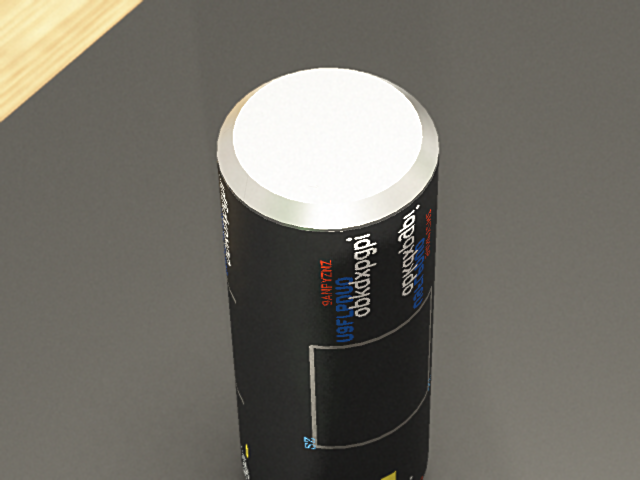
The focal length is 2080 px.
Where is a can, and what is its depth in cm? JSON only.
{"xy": [330, 275], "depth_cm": 49.0}
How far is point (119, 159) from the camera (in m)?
0.673
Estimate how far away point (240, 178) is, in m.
0.486
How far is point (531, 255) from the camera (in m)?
0.643
